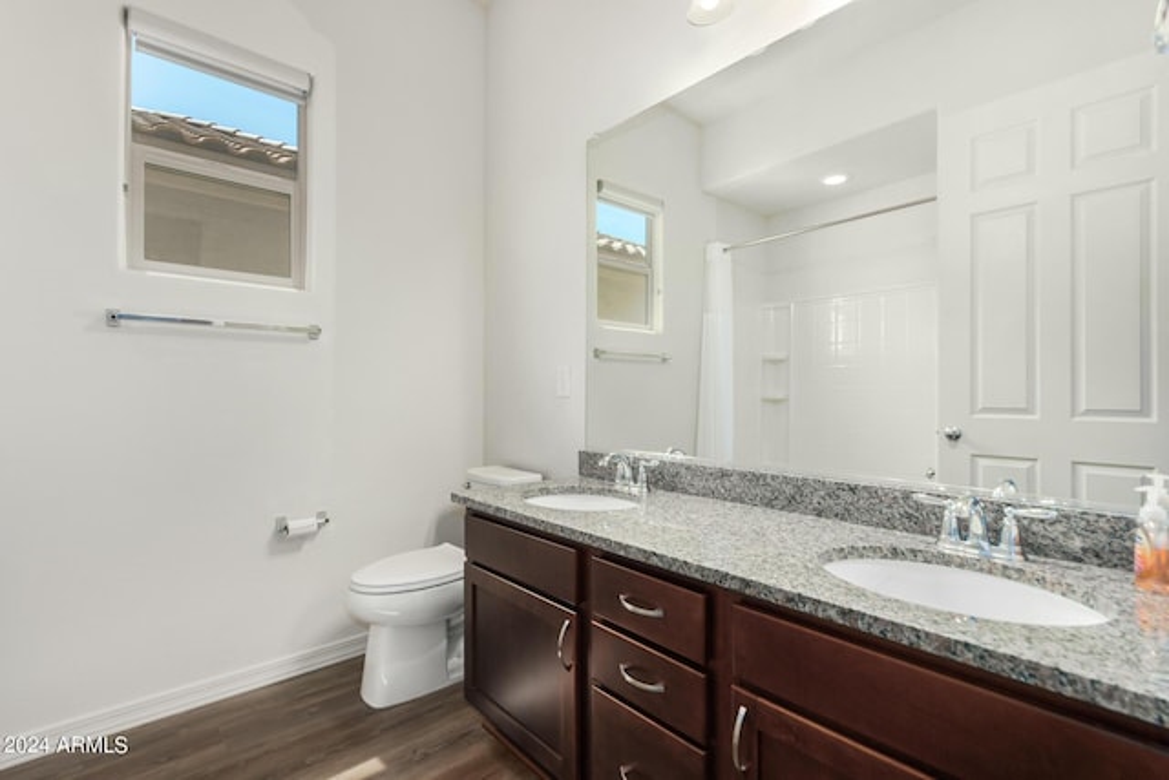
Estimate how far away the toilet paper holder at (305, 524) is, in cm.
210.0
